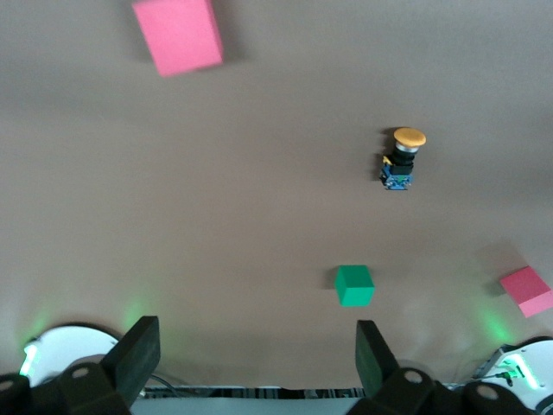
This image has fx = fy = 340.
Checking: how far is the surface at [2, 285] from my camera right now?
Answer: 52.9 cm
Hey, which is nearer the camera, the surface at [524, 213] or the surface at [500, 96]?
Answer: the surface at [500, 96]
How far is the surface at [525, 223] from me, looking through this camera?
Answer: 56.2 cm
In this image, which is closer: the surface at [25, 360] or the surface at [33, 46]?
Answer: the surface at [33, 46]
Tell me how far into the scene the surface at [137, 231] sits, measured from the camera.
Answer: 48.9 cm
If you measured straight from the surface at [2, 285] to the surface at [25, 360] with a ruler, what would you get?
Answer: 16.7 cm
